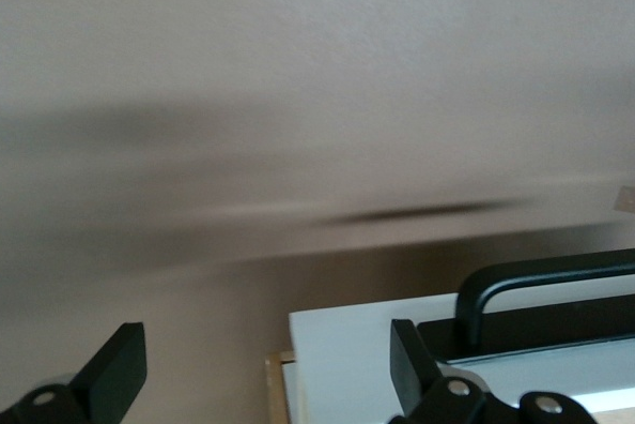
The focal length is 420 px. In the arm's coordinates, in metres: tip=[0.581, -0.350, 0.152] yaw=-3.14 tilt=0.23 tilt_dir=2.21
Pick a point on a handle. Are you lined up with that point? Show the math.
Handle: pixel (493, 279)
Where the gripper would land: (252, 197)
Gap right in the image ≈ 0.108 m
Gap up in the image ≈ 0.000 m
Image right, in the arm's axes = (cos(yaw), sin(yaw)) = (cos(-3.14), sin(-3.14)) = (-1.000, -0.002)
Image up, in the arm's axes = (-sin(yaw), cos(yaw)) = (0.002, -1.000)
Move = gap right × image right + gap up × image up = 0.108 × (-1.000, -0.002) + 0.000 × (0.002, -1.000) = (-0.108, 0.000) m
Target = tip + move = (0.581, -0.350) + (-0.108, 0.000) = (0.473, -0.350) m
Length of the move = √((-0.108)² + 0.000²) = 0.108 m
Lined up (within 0.02 m)? 0.108 ≥ 0.02, so no
